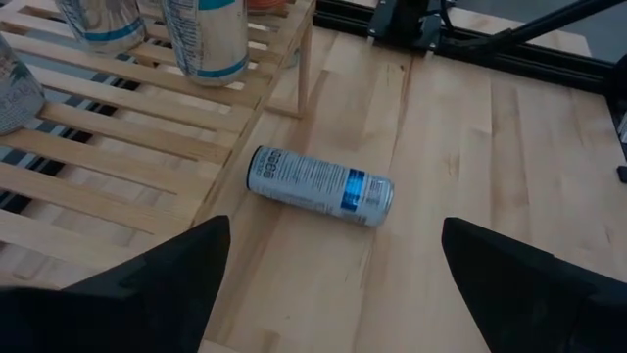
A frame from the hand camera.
### how far till the fingertips are even with the blue-and-silver can @ (x=105, y=23)
6.3 inches

### Camera frame question: should the TCP go up or down to point at the blue-and-silver can @ (x=105, y=23)?
Up

### What direction, left or right, puts the gripper in line with the blue-and-silver can @ (x=105, y=23)?
Left

